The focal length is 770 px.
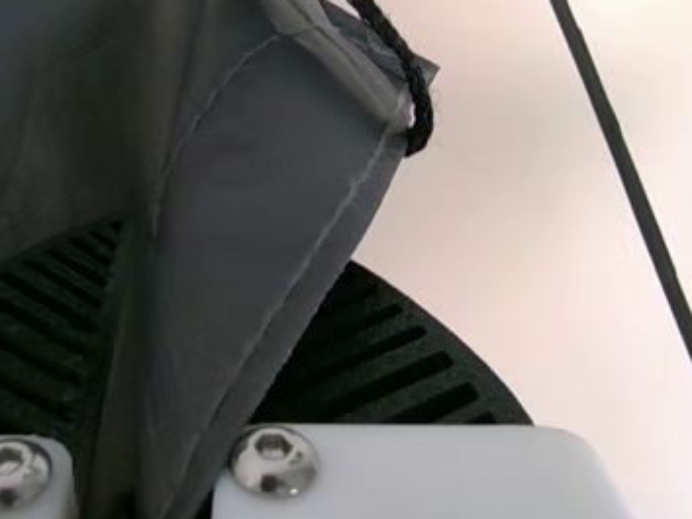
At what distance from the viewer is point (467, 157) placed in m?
0.447

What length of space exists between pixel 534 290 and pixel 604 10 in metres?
0.236

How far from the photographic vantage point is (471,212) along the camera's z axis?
0.440 meters

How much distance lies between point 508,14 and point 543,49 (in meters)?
0.034

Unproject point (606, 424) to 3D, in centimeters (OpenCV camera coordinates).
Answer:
(14.2, 8.9, 45.9)

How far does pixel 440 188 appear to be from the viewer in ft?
1.413

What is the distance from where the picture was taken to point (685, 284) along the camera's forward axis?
52.8 cm

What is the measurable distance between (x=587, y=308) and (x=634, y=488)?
9.9 centimetres

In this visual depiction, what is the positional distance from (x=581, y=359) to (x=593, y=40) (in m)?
0.226

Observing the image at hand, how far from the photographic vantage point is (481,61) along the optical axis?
0.474 meters

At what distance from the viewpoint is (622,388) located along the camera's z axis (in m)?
0.472

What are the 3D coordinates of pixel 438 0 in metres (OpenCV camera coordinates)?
(0.057, -0.159, 0.466)

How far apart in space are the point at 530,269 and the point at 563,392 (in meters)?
0.069

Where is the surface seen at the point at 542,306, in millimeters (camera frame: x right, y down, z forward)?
(108, 25, 453)

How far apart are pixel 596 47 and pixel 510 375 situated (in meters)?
0.250

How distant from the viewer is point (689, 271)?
534 mm

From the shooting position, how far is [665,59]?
1.911 ft

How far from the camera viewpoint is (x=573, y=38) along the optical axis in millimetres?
529
